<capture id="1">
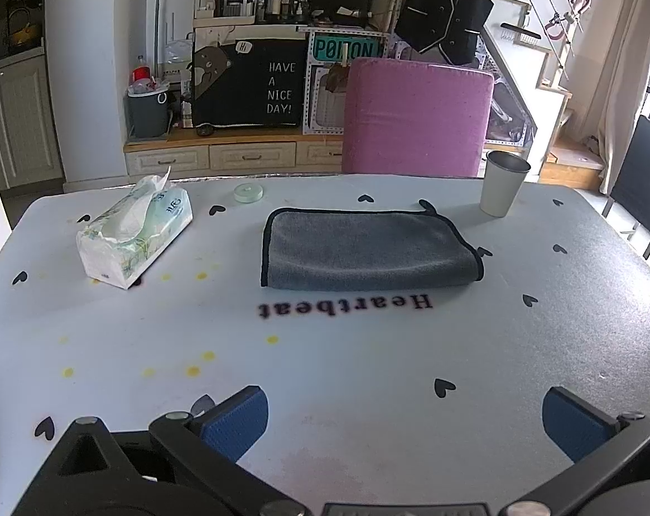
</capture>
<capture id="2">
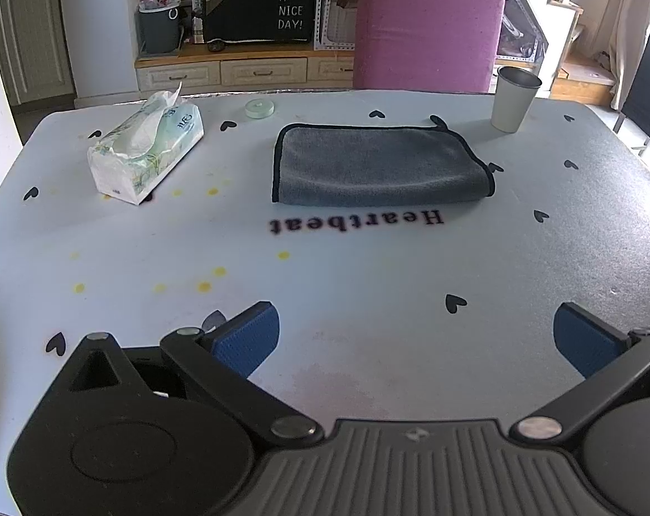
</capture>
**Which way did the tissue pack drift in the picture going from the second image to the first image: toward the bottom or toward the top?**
toward the bottom

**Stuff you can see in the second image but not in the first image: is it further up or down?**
down

